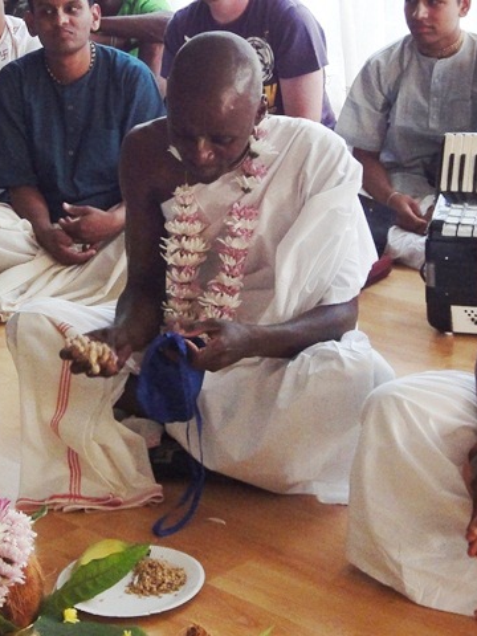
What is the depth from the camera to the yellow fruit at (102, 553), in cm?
256.2
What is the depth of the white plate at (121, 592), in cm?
250.8
